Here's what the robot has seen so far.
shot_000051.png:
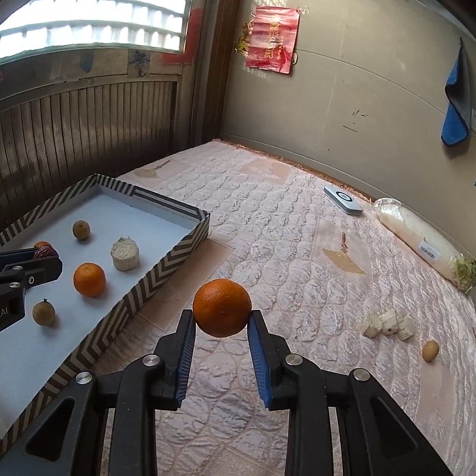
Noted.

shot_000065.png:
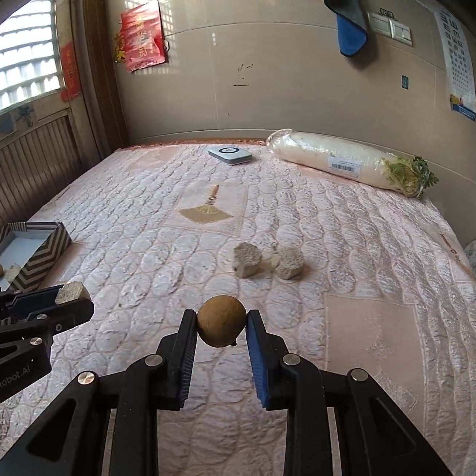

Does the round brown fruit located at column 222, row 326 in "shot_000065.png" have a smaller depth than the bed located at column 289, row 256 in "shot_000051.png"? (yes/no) yes
